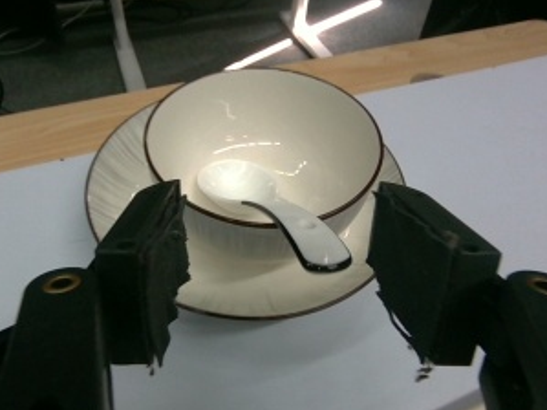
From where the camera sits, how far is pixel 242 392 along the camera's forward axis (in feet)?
0.59

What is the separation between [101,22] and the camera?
1.75 meters

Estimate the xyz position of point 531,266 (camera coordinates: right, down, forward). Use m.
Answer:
(0.150, 0.036, 0.244)

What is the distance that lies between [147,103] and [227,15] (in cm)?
171.5

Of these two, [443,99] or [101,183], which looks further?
[443,99]

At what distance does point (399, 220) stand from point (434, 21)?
1.45 metres

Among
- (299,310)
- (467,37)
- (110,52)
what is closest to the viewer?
(299,310)

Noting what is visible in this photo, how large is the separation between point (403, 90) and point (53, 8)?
1.38 meters

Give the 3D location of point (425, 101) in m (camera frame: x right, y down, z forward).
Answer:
(0.129, -0.088, 0.349)

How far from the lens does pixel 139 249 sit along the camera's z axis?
69mm

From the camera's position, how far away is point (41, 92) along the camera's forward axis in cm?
138.0

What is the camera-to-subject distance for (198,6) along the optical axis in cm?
190.4

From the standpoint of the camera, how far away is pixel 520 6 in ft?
3.71

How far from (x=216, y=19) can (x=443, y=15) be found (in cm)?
100.7

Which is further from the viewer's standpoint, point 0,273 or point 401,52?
point 401,52

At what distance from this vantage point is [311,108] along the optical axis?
22.8 centimetres

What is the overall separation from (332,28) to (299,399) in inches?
73.37

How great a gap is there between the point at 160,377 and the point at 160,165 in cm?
9.9

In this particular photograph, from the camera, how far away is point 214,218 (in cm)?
15.5

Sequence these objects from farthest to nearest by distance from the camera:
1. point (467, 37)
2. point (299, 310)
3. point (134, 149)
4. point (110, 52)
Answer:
1. point (110, 52)
2. point (467, 37)
3. point (134, 149)
4. point (299, 310)

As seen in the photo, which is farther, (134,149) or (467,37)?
(467,37)

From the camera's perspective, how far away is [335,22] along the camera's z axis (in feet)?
6.04

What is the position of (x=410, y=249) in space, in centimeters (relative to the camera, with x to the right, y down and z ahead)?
(2.9, 1.0, 8.8)
